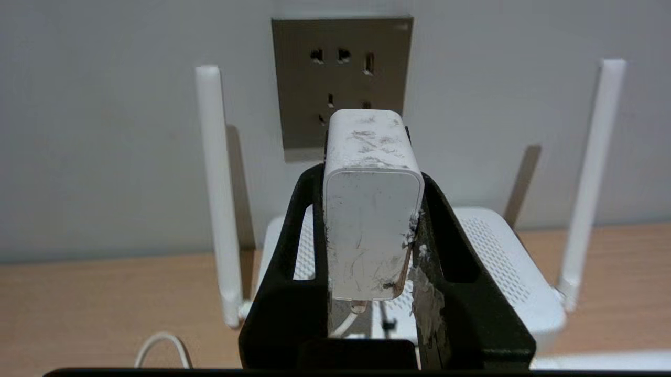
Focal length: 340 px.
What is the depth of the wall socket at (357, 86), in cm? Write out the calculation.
Actual size ≈ 8.2 cm
Edge pixels: (278, 88), (405, 86)
Size in the image = sqrt((405 - 278)^2 + (88 - 86)^2) = 127 px
Distance = focal length * actual size / size in the image = 340 * 8.2 / 127 = 22.0 cm
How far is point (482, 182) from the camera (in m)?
0.286
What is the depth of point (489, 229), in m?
0.272
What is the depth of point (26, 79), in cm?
20.8
